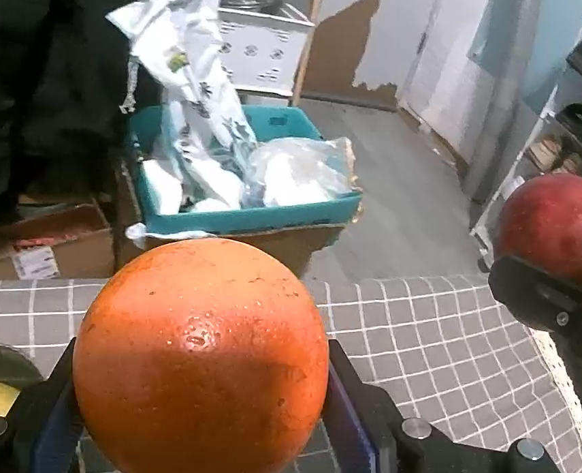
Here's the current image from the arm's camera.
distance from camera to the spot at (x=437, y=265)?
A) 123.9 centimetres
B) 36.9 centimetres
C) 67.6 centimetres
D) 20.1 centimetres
A
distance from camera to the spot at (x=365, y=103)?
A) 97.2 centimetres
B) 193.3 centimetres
B
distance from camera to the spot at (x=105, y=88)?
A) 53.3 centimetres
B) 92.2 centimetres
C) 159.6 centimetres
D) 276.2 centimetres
A
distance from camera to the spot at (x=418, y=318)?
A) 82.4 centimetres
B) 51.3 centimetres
B
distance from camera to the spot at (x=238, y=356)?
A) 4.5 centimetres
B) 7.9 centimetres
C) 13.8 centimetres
B
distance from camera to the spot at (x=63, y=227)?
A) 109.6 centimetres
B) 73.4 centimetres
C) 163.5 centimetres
B
